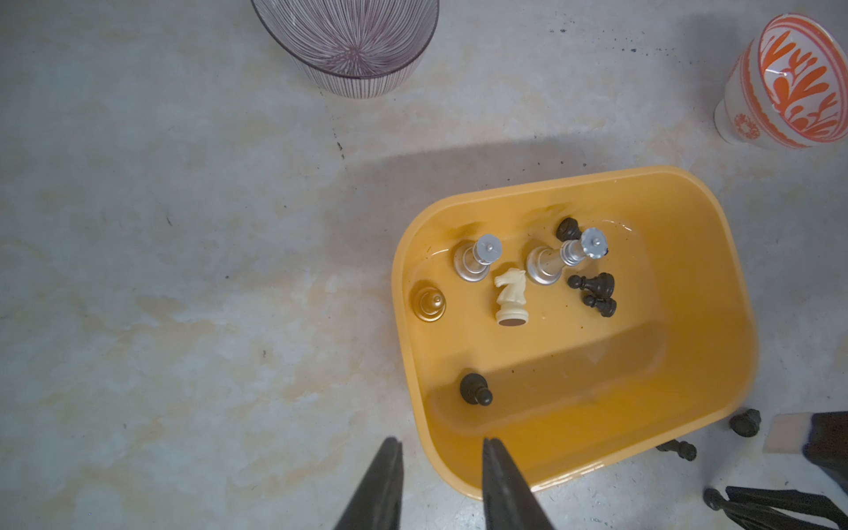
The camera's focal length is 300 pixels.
Input: The distance from the gripper fingertips to the box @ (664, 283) is what?
Output: Close to 26.0 cm.
